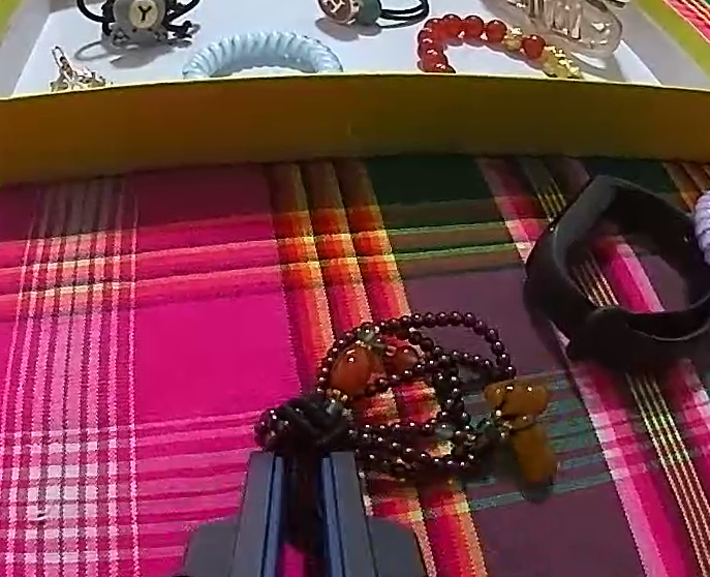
(1) The spot at column 99, row 257 closer than 70mm to the lens?
Solution: Nope.
(2) Please tell me the depth of the spot at column 621, row 48 as seen from the camera. In mm, please.
Solution: Approximately 269mm.
(3) Nearer to camera: the spot at column 52, row 101, or the spot at column 439, row 173?
Solution: The spot at column 52, row 101.
(4) distance from the spot at column 9, row 343 to the spot at column 321, row 319? In mm, please.
Solution: Approximately 79mm.
